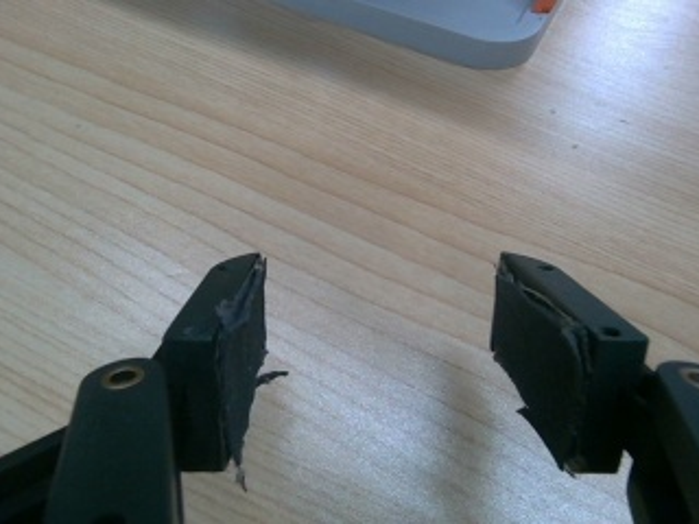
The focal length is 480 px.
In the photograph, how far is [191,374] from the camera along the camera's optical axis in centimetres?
6.8

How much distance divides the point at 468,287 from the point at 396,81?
0.093m

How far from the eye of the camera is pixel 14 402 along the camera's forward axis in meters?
0.113

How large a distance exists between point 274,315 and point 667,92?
0.573 ft

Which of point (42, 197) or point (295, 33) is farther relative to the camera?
point (295, 33)

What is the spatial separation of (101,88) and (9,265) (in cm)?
8.0

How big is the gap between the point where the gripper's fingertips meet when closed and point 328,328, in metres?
0.022

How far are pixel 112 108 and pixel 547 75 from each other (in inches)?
6.59

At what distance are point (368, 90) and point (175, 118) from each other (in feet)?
0.236

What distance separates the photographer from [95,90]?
0.177 m

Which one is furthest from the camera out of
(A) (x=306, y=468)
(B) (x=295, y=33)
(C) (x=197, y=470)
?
(B) (x=295, y=33)

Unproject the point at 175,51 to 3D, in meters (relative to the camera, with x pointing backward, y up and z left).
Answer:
(-0.191, 0.086, 0.071)

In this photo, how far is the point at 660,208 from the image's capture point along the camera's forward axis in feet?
0.503

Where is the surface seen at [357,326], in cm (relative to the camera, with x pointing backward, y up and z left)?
(-12.8, -1.7, -0.2)

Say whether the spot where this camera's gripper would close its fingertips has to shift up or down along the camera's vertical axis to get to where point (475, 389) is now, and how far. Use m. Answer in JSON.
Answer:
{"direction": "down", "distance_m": 0.026}

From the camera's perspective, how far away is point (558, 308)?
77mm

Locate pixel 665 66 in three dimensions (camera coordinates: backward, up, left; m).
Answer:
(-0.195, 0.080, -0.129)

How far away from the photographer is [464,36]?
0.184m

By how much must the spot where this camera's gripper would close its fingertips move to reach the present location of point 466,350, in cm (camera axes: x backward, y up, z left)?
(-1.3, -1.7, -2.4)

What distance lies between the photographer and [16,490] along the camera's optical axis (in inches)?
2.36

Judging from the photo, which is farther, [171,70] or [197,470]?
[171,70]

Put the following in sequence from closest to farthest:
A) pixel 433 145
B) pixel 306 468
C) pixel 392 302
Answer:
pixel 306 468, pixel 392 302, pixel 433 145

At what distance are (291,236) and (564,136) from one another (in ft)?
0.345

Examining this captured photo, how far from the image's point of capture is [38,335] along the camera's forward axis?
123 millimetres

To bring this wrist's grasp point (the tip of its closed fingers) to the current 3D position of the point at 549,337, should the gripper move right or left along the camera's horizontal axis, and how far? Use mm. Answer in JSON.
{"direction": "right", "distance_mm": 25}

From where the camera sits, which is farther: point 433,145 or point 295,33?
point 295,33

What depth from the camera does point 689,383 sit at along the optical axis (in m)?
0.064
